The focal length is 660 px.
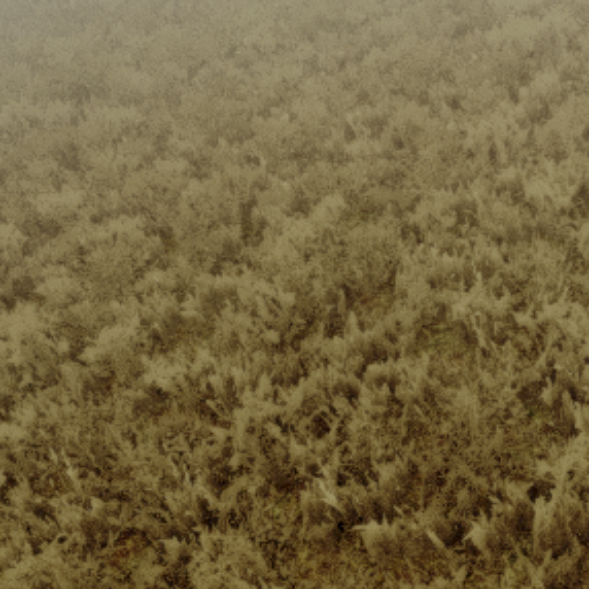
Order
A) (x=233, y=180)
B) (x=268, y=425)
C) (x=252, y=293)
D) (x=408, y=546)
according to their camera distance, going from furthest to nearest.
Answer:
(x=233, y=180) > (x=252, y=293) > (x=268, y=425) > (x=408, y=546)

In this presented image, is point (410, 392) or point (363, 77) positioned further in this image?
point (363, 77)

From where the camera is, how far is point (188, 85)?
10.3 metres

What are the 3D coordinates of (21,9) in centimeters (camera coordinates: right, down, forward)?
(-650, -695, 1657)

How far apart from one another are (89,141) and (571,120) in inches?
224

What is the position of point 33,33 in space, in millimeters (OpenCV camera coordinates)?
(-5303, -5435, 14160)

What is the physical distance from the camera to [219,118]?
8.16 meters

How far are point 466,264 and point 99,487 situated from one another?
119 inches

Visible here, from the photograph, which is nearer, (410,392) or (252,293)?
(410,392)

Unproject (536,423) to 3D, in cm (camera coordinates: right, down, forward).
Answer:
(142, 74, 372)

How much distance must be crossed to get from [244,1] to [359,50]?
4.17 meters

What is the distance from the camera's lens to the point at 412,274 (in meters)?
5.00

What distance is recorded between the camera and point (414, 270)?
500 cm

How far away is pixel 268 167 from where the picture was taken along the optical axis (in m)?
7.27

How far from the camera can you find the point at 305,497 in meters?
3.78

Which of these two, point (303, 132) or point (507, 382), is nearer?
point (507, 382)

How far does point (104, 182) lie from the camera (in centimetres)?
764

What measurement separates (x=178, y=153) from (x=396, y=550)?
5790 mm

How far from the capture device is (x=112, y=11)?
13.3m

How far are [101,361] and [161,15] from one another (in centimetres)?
933

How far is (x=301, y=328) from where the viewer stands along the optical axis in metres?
4.98

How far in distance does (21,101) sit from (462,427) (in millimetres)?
8366

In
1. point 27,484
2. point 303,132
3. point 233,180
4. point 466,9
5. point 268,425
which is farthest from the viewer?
point 466,9
